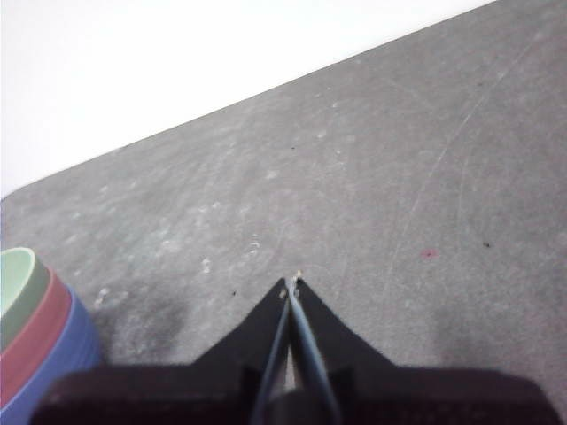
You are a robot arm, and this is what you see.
### how far forward along the gripper's pointing direction is the blue bowl at 75,351 relative to the finger tips
Give it in centimeters. No need to be exact. Leave out the unit.
10

### what's the side-to-side gap from the fingers to the red bowl at 28,349
Give it in centimeters. No need to be exact. Leave out the unit. Count right as positive.
-15

### Give the straight-line distance between the green bowl at 24,282 and the tool tip. Give it in centimeters. No need to be exact. Leave out the unit.
20

